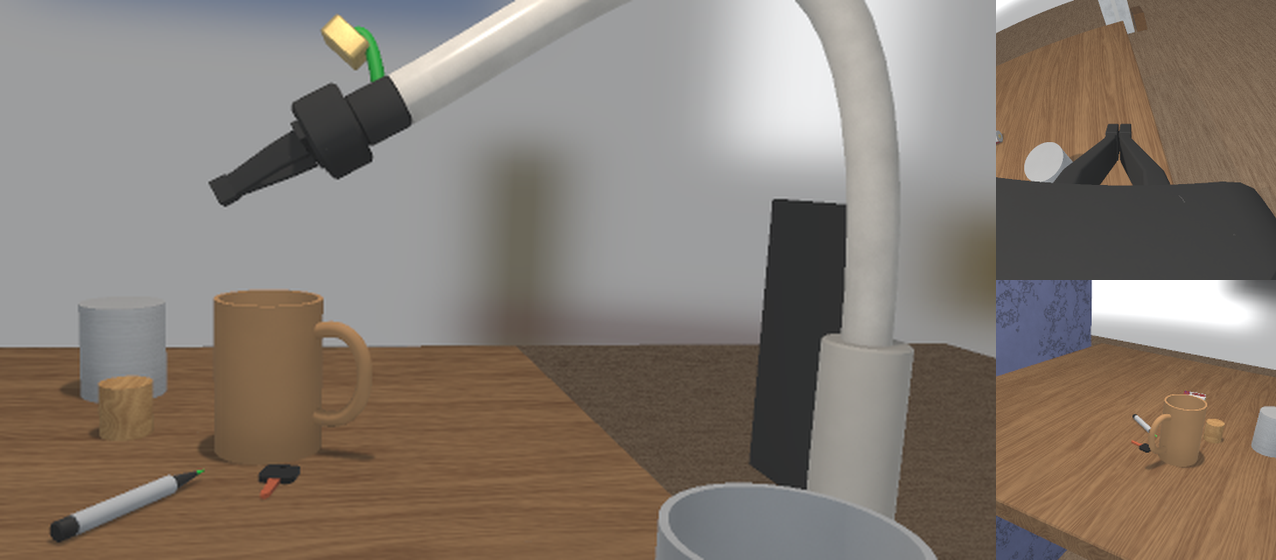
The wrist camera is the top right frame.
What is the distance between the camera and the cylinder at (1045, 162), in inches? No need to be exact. Close to 11 in.
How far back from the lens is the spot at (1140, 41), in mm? 2216 mm.
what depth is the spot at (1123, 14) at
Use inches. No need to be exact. Looks like 85 in.
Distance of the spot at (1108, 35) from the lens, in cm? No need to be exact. Around 57 cm.
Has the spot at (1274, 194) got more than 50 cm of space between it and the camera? yes
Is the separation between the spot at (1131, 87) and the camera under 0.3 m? no
